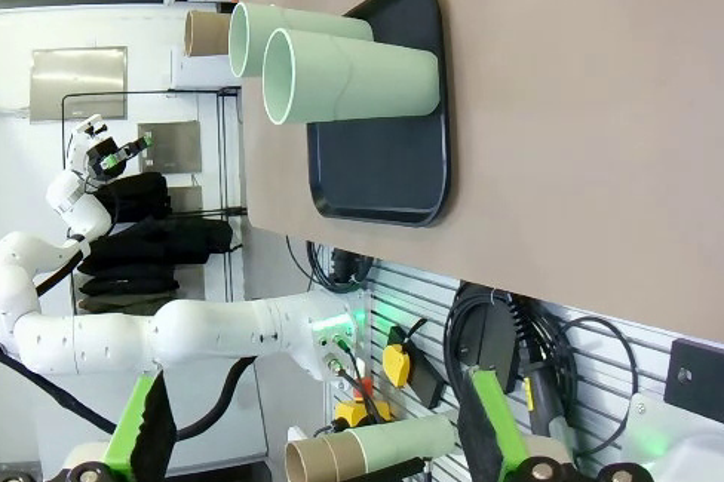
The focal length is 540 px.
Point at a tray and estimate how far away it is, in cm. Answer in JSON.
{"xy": [377, 168], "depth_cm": 63.4}
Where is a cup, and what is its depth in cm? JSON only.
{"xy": [321, 77], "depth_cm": 44.0}
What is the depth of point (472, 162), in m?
0.466
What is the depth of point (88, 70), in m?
3.777
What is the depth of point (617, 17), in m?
0.297
